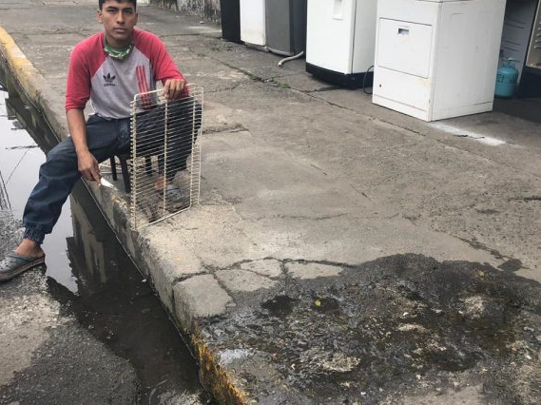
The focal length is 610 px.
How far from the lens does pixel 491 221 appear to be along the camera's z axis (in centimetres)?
350

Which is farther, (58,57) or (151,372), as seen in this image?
(58,57)

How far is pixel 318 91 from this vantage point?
6683 mm

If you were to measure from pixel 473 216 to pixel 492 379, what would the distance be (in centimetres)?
156

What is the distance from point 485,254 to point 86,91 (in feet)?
7.67

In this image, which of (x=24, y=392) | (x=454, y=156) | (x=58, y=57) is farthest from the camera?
(x=58, y=57)

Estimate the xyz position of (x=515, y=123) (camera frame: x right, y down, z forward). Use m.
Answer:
(2.23, -0.72, 5.54)

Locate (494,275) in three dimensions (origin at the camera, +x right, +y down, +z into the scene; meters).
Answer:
(1.08, 0.35, 2.91)

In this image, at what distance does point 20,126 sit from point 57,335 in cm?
382

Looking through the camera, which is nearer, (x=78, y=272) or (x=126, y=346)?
(x=126, y=346)

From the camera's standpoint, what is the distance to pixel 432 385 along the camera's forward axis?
216cm

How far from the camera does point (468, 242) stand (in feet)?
10.7

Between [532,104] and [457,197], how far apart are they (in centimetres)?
299

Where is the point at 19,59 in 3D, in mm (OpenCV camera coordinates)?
(-3112, -1771, 7667)

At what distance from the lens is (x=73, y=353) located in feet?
8.97

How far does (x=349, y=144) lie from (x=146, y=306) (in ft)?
7.81

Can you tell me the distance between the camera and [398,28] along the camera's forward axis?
5.56 m

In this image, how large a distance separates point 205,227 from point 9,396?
1.30 meters

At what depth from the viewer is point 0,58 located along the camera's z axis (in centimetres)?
930

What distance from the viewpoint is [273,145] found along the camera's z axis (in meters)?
4.79

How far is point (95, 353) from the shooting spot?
9.00ft

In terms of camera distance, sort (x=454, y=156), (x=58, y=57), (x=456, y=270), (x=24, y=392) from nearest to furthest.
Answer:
(x=24, y=392)
(x=456, y=270)
(x=454, y=156)
(x=58, y=57)

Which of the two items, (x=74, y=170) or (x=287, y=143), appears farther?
(x=287, y=143)
